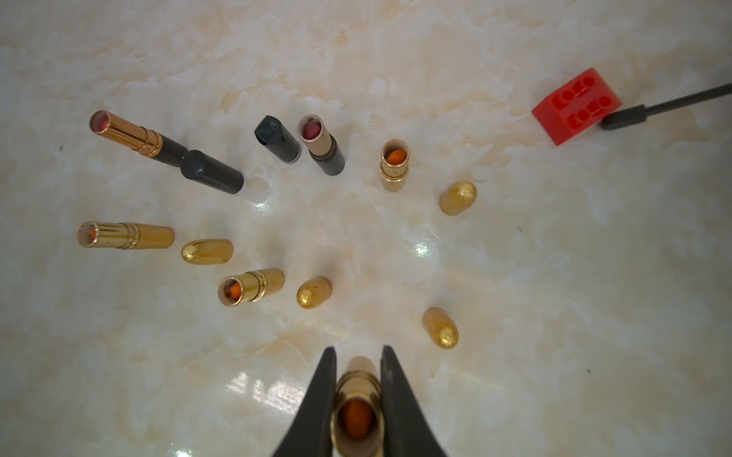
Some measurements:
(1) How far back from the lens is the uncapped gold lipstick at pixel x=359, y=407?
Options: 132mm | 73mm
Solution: 73mm
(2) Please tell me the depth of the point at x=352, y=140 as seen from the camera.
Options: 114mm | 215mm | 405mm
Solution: 215mm
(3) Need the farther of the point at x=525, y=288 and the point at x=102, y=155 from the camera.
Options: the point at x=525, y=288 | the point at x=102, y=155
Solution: the point at x=102, y=155
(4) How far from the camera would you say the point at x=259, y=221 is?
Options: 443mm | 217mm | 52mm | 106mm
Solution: 217mm
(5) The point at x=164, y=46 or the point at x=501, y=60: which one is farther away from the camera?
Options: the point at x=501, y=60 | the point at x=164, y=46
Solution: the point at x=164, y=46
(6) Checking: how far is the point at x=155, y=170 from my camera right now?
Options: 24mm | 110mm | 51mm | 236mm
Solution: 236mm
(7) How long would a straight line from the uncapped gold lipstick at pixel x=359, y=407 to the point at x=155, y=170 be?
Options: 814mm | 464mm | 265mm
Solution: 265mm
